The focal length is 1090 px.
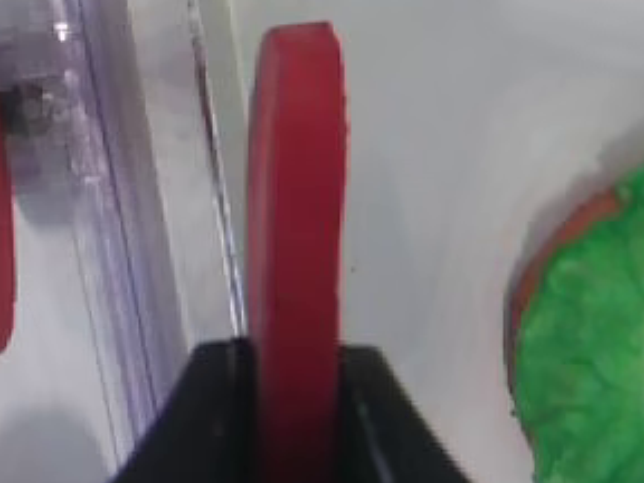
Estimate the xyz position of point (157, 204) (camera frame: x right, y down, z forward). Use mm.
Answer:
(-39, -9, 259)

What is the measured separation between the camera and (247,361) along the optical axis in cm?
11.3

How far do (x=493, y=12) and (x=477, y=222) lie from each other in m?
0.053

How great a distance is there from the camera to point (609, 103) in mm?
272

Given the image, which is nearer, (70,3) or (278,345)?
(278,345)

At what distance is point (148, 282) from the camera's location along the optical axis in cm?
26.8

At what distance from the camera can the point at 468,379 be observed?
0.962 ft

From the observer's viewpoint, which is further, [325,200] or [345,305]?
[345,305]

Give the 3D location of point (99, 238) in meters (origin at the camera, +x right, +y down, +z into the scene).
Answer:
(-0.054, -0.001, 0.263)

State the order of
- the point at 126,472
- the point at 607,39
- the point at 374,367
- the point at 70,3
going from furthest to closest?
the point at 607,39 → the point at 70,3 → the point at 374,367 → the point at 126,472

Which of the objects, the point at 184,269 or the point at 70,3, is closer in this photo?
the point at 70,3

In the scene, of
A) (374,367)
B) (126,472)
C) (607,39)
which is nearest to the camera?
(126,472)

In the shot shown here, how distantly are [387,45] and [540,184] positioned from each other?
5.3cm

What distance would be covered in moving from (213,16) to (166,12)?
1.1 centimetres

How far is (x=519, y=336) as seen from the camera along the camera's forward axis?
26.9 cm

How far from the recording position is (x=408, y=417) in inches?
3.97

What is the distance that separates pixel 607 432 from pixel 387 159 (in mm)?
86

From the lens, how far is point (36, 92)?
0.248m

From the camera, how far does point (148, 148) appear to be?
0.831ft

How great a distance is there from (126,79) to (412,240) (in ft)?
0.271

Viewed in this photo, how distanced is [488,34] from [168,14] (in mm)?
77

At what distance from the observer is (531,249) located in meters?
0.283

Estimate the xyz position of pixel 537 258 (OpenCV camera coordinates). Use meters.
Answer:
(0.054, 0.004, 0.279)
